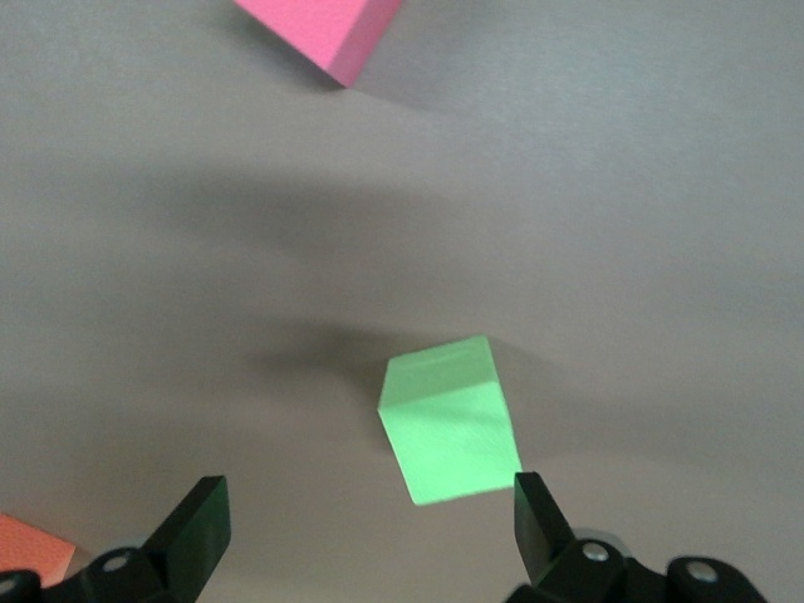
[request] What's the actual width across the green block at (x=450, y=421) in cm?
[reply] 5.7
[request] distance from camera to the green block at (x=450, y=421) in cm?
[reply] 22.4
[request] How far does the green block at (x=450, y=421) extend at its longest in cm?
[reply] 8.3
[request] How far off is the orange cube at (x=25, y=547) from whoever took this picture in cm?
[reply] 34.2
